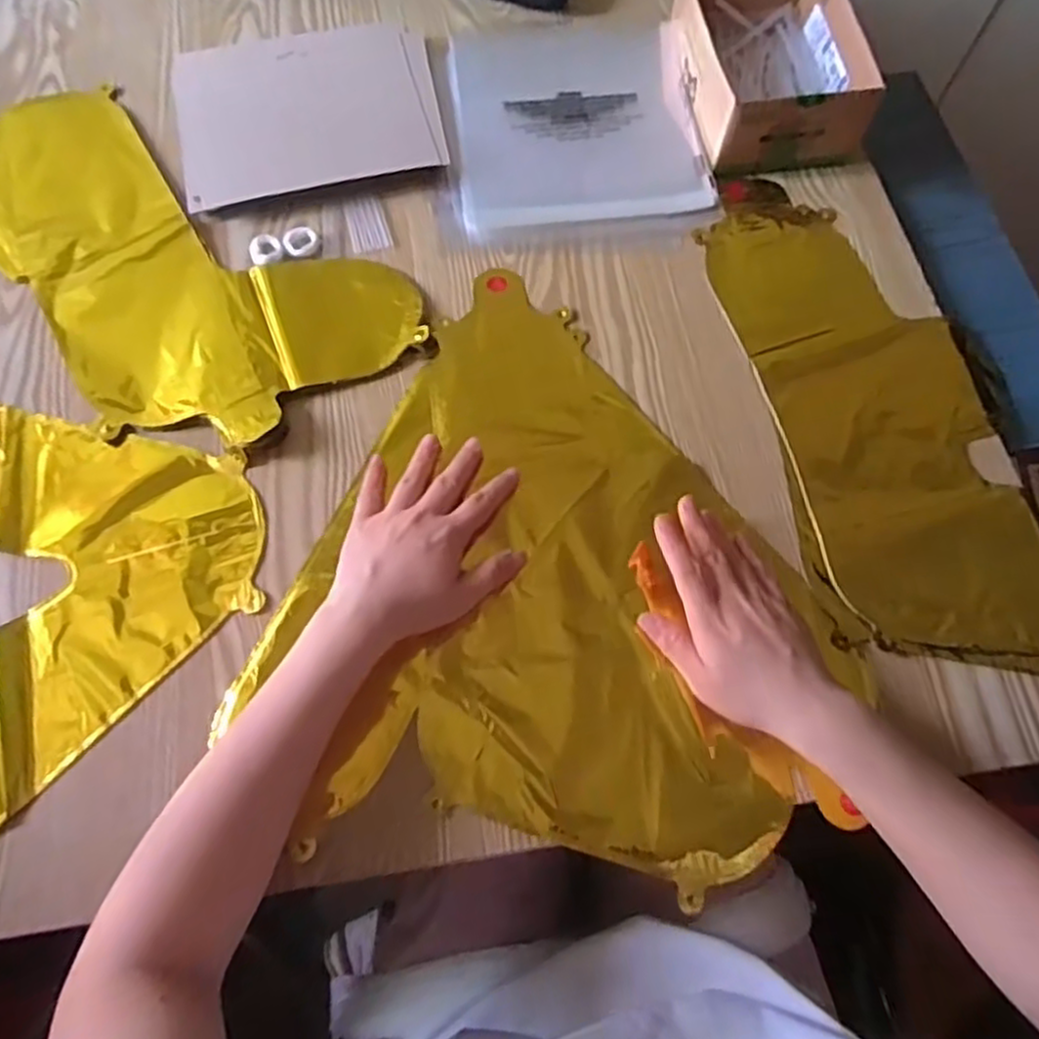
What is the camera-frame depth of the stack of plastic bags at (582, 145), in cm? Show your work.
Opposite edges: (455, 134), (699, 136)
Actual span parallel to the image plane: about 20.7 cm
Span in the image = sqrt((699 - 455)^2 + (136 - 134)^2) = 244 px
Focal length: about 740 px
Depth = focal length * actual span / span in the image = 740 * 20.7 / 244 = 62.8 cm
